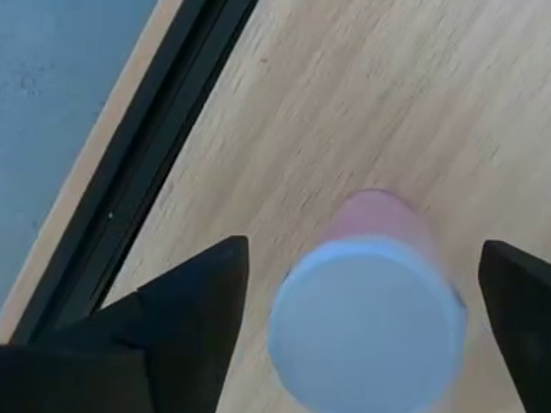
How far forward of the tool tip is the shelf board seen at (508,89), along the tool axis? ~2.0 centimetres
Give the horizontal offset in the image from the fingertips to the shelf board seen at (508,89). 3.6 centimetres right
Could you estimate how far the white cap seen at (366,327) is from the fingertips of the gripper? ~4.6 centimetres
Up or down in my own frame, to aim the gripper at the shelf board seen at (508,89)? up
